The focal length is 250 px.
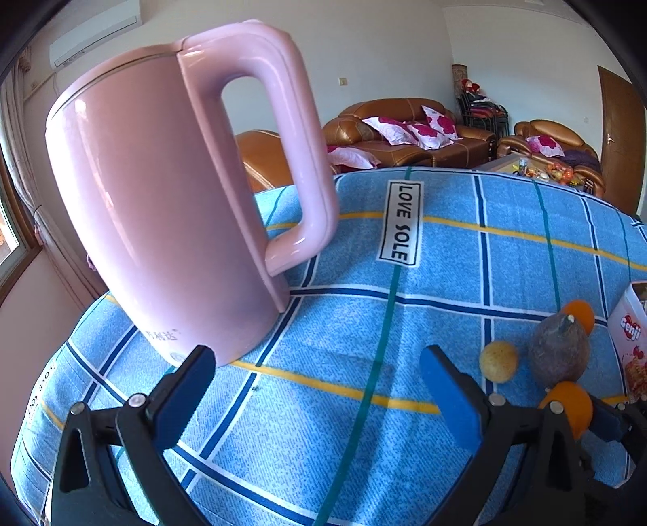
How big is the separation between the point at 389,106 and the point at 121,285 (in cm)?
272.0

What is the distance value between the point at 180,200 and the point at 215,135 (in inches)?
1.59

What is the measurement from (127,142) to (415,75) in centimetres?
353.4

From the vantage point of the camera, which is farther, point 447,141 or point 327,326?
point 447,141

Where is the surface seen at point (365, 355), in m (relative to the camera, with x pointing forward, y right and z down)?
(0.153, 0.032, 0.051)

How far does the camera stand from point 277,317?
0.639 ft

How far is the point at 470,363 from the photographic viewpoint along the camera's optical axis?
12.8 centimetres

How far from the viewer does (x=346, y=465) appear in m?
0.099

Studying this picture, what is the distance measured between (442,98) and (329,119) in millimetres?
2081

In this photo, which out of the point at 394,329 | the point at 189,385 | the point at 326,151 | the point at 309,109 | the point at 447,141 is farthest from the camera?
the point at 447,141

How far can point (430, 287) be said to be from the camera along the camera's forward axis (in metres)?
0.175

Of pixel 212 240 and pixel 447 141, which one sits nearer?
pixel 212 240

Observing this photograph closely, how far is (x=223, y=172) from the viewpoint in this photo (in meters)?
0.124

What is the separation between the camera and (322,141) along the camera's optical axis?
0.122 metres

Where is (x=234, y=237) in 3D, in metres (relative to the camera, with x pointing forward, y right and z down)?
(0.143, -0.050, -0.024)

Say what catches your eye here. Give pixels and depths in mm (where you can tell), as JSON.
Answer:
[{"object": "held orange", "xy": [566, 406]}, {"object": "pink kettle", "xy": [170, 202], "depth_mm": 107}]

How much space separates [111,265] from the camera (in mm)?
110

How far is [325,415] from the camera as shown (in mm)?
124
